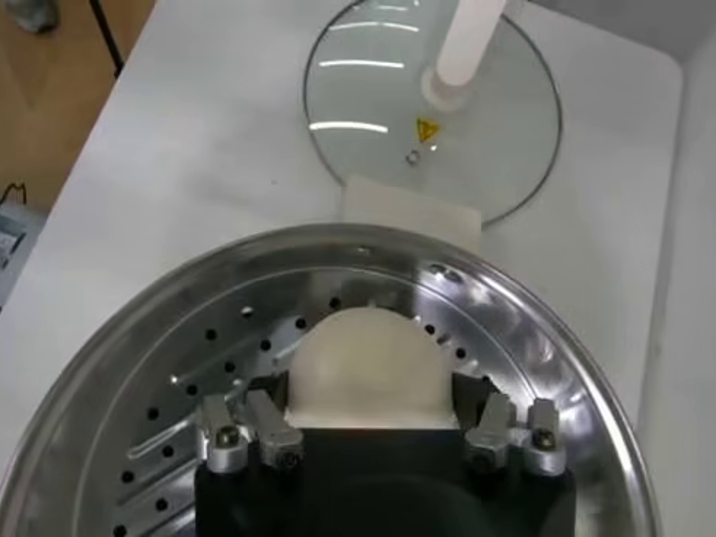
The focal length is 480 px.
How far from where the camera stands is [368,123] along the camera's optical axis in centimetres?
50.9

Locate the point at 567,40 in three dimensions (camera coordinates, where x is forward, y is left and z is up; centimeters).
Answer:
(57.0, -24.5, 26.6)

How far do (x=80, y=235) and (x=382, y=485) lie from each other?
1.377ft

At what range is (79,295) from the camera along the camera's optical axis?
43.2 cm

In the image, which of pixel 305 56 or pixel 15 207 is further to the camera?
pixel 15 207

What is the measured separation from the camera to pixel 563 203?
0.51 m

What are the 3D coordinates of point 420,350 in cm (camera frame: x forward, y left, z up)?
(23.0, -2.9, -3.9)

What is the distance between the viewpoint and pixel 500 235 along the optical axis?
0.49 m

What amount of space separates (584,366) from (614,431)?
3.2cm

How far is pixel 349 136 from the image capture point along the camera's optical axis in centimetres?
50.3

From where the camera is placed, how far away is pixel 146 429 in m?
0.27

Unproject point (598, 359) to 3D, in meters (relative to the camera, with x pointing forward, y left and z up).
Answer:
(0.469, -0.231, -0.088)

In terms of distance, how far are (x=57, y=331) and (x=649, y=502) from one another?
45.1 centimetres

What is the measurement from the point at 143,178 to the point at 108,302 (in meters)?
0.13

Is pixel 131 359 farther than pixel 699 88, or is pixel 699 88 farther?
pixel 699 88

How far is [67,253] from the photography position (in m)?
0.44

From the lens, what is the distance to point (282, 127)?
0.50m

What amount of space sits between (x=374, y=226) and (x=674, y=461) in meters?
0.37

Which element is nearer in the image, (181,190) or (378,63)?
(181,190)

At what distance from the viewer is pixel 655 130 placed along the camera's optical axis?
0.55 meters

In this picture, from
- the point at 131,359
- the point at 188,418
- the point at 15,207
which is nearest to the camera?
the point at 131,359

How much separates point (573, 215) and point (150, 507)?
45.8 cm

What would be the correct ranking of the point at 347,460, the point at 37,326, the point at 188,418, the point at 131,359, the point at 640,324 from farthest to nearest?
1. the point at 640,324
2. the point at 37,326
3. the point at 188,418
4. the point at 131,359
5. the point at 347,460
